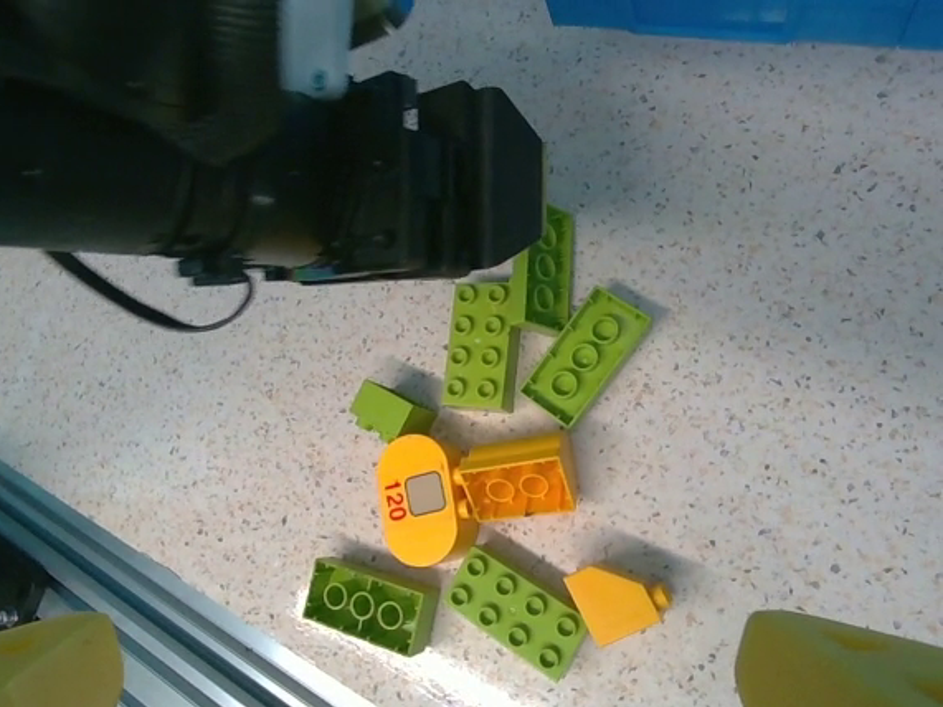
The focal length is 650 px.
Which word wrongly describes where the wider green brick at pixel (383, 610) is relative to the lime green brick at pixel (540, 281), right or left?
right
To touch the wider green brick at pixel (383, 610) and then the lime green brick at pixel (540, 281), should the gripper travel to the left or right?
right
